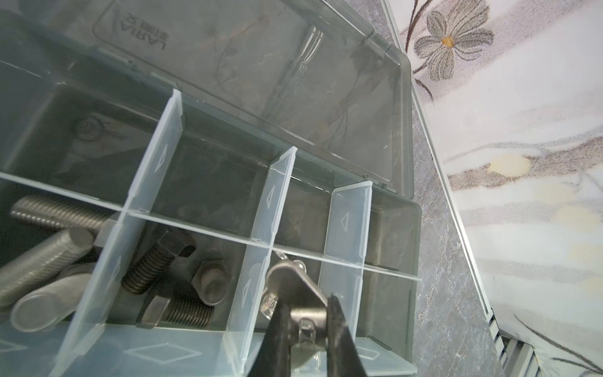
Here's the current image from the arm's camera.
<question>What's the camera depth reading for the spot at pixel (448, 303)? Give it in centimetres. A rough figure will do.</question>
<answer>29</answer>
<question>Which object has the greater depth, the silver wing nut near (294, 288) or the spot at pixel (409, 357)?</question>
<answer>spot at pixel (409, 357)</answer>
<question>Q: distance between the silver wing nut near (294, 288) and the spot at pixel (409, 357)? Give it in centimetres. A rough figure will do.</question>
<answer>15</answer>
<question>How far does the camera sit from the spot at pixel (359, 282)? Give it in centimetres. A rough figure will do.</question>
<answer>15</answer>
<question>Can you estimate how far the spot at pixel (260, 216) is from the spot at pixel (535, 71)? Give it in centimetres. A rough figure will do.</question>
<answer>38</answer>
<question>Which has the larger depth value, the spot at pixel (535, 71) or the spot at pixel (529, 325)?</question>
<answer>spot at pixel (529, 325)</answer>
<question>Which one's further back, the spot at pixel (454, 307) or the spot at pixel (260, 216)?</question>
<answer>spot at pixel (454, 307)</answer>
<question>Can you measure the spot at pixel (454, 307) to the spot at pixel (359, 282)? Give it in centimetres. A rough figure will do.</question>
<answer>24</answer>
